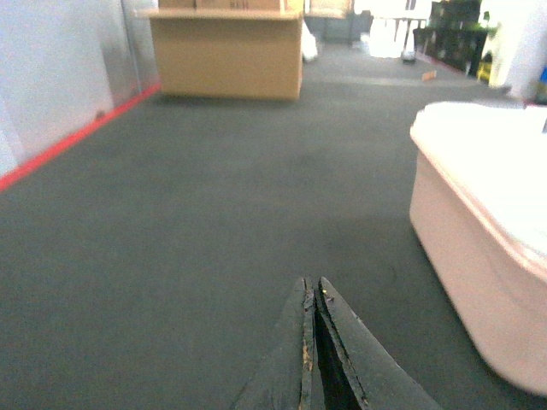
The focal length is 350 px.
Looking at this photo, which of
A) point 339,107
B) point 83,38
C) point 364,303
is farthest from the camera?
point 339,107

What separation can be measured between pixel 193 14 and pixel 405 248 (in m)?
0.86

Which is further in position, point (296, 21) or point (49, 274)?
point (296, 21)

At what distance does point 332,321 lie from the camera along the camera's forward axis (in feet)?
0.26

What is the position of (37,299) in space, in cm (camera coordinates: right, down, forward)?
(-26.6, 9.5, 37.7)

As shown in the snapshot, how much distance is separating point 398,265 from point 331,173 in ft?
0.89

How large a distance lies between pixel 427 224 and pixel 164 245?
33.7cm

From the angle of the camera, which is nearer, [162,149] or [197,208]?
[197,208]

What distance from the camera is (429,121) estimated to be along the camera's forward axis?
399mm

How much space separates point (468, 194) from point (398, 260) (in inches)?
6.62

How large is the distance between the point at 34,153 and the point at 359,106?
86.7cm

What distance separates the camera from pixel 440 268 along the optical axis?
385 mm

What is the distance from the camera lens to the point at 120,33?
106.1 cm

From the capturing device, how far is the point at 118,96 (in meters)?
1.07

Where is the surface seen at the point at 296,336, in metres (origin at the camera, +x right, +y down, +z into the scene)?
(0.003, 0.026, 0.073)

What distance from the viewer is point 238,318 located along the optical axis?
1.170 feet

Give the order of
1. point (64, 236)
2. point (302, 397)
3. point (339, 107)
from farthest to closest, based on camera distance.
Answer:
point (339, 107) → point (64, 236) → point (302, 397)

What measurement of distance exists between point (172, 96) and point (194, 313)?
0.94 metres

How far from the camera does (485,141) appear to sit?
13.46 inches

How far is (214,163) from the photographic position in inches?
27.24

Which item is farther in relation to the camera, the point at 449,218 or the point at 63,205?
the point at 63,205

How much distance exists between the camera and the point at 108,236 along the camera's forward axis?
1.565 feet

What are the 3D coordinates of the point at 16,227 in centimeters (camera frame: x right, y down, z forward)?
(-37.9, 2.1, 49.6)
